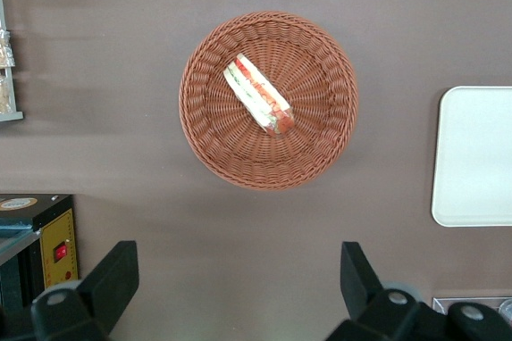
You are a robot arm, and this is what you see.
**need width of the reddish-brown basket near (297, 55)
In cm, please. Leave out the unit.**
28.9

